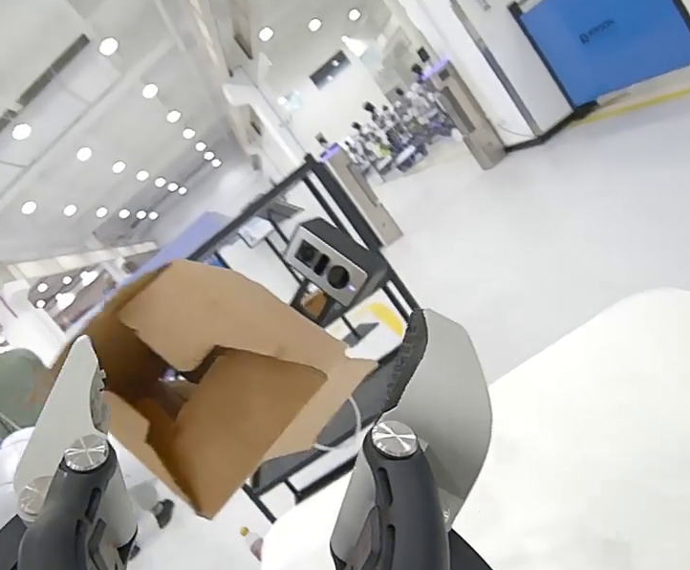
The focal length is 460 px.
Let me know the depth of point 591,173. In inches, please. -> 127.6in
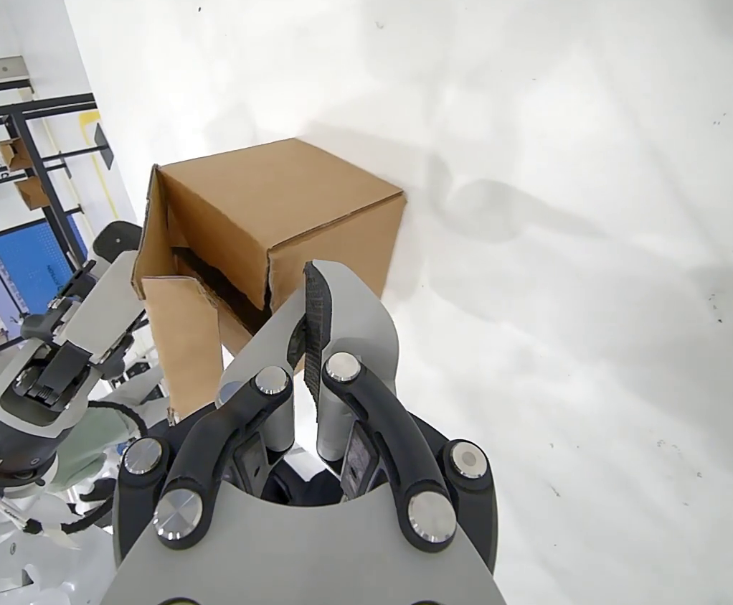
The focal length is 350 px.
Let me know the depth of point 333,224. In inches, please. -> 5.2in
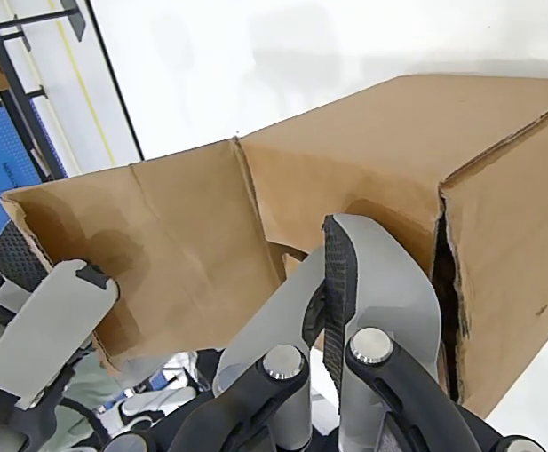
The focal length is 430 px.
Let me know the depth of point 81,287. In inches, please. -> 6.3in
